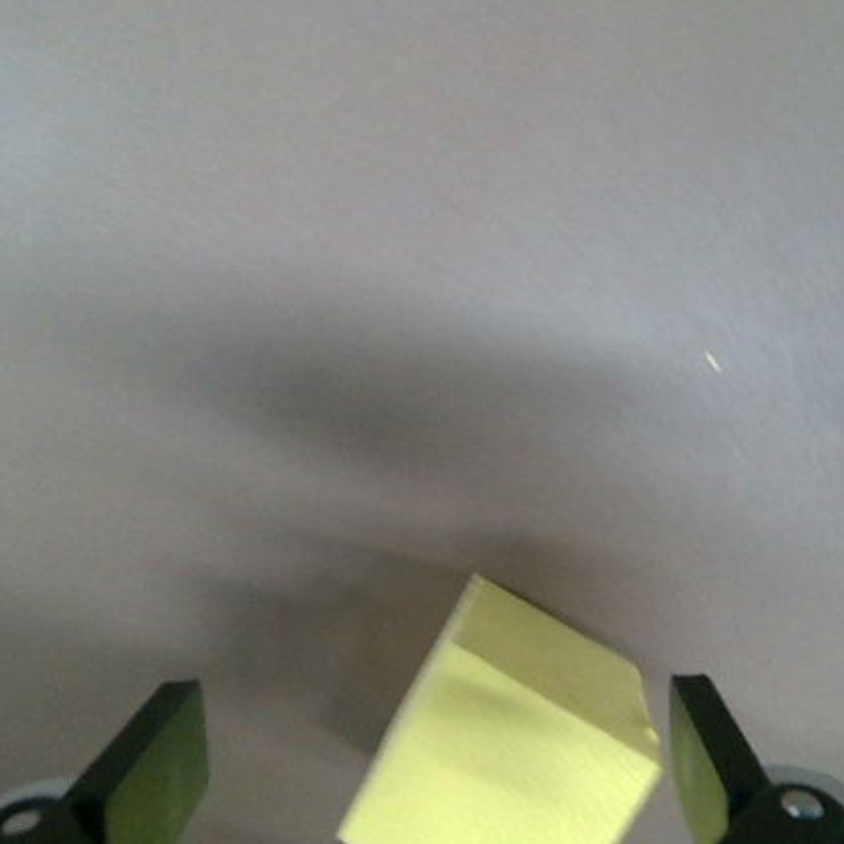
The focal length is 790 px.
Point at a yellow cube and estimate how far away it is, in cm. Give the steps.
Location: (505, 767)
Edges: (400, 704), (625, 829)
Size in pixels = √((625 - 400)² + (829 - 704)²) = 257 px
Real size ≈ 6.4 cm
Depth = focal length × real size / size in pixels = 790 × 6.4 / 257 = 19.7 cm
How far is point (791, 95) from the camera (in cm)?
24.0
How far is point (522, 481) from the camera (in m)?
0.253
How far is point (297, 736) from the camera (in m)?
0.264
